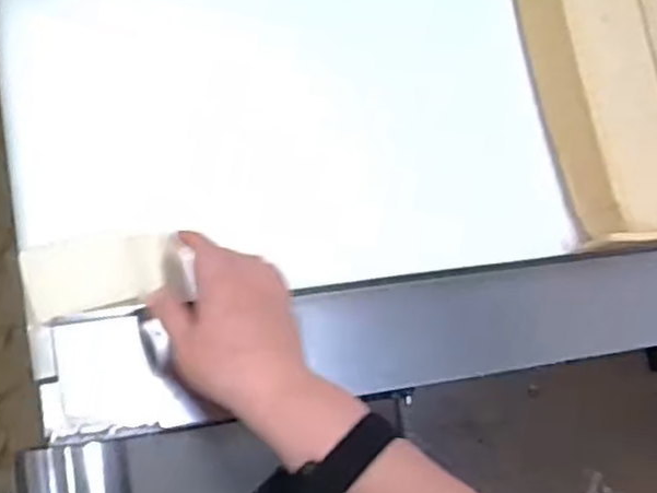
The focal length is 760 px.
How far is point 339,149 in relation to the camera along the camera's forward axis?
71.6cm

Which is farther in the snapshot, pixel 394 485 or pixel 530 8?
pixel 530 8

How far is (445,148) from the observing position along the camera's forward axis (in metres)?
0.724

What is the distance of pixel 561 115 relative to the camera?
0.687 metres

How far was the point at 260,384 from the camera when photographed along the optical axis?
439 millimetres

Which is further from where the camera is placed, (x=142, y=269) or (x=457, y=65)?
(x=457, y=65)

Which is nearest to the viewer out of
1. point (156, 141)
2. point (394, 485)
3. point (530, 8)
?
point (394, 485)

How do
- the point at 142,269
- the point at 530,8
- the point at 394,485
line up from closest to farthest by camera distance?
1. the point at 394,485
2. the point at 142,269
3. the point at 530,8

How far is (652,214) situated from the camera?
65.5 cm

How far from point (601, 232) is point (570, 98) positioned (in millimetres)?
115

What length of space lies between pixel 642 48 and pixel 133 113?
1.403ft

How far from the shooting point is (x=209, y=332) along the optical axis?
45.5 cm

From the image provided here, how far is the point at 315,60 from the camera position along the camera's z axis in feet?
2.355

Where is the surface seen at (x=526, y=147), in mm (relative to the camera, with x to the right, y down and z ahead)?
(170, -86, 706)

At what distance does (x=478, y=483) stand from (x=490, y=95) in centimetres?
91.2

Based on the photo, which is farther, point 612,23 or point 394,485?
point 612,23

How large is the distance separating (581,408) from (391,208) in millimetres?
1422

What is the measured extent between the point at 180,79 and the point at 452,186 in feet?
0.857

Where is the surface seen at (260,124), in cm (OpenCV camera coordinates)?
(-6.4, -11.0, 69.6)

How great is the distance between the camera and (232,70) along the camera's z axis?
68.5cm

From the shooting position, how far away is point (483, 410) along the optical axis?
1441 mm

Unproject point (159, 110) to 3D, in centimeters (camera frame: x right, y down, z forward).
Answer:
(-14.7, -11.6, 64.8)
